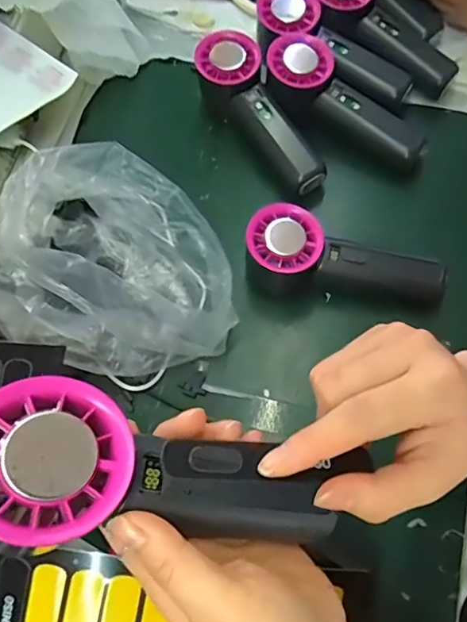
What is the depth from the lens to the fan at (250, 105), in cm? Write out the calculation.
Edge pixels: (209, 33), (301, 199)
Physical span across the view ~ 17.0 cm
Apparent span = sqrt((301 - 209)**2 + (199 - 33)**2) = 190 px
Focal length ~ 520 px
Depth = focal length * physical span / apparent span = 520 * 17.0 / 190 = 46.5 cm
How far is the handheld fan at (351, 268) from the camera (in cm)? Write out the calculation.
Edge pixels: (246, 251), (443, 265)
Physical span across the view ~ 15.4 cm
Apparent span = sqrt((443 - 246)**2 + (265 - 251)**2) = 197 px
Depth = focal length * physical span / apparent span = 520 * 15.4 / 197 = 40.6 cm
